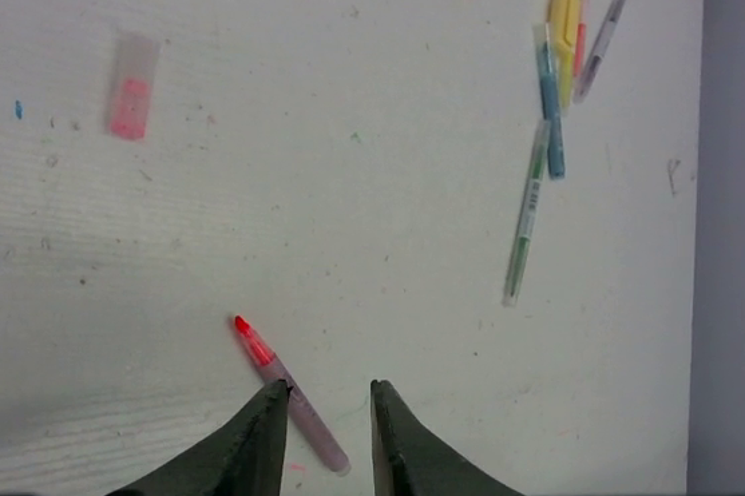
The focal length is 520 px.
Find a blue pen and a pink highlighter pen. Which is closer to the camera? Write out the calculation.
Blue pen: at (547, 71), depth ≈ 40.9 cm
Pink highlighter pen: at (270, 369), depth ≈ 24.7 cm
Depths: 24.7 < 40.9
Closer: pink highlighter pen
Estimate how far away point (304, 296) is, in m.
0.27
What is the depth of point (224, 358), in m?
0.24
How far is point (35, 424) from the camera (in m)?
0.19
